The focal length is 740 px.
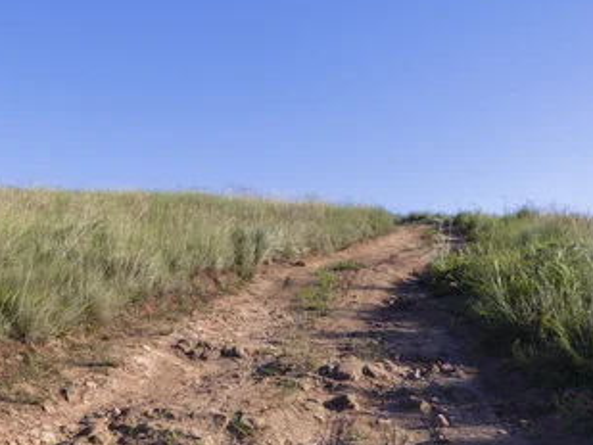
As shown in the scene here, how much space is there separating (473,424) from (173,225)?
265 inches

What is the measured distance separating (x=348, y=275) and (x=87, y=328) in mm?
4568

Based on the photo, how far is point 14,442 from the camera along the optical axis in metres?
4.03

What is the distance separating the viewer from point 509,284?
7.44m

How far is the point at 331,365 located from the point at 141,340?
1.66m

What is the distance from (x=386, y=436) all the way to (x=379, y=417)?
31 cm

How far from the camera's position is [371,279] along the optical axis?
31.6 feet

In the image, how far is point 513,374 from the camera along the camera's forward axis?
18.4 feet

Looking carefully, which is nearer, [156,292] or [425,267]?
[156,292]

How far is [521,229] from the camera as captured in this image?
13.4 m

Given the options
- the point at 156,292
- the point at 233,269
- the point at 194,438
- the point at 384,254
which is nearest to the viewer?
the point at 194,438

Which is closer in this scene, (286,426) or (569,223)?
(286,426)

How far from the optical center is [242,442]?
4207mm

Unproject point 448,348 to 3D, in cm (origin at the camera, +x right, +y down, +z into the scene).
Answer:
(128, 108, 641)

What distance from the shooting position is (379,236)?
15.4 meters

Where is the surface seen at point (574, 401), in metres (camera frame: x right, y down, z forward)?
(1.73, 1.13, 4.78)

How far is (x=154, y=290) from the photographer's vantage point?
7.45m

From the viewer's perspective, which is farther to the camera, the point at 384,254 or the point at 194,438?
the point at 384,254

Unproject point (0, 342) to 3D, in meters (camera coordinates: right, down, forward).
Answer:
(-2.16, 0.88, 5.20)

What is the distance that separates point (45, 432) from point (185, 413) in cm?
87

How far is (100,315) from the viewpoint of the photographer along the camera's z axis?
6.28 metres

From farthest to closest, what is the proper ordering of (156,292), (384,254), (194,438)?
(384,254), (156,292), (194,438)

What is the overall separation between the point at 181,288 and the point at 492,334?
328cm
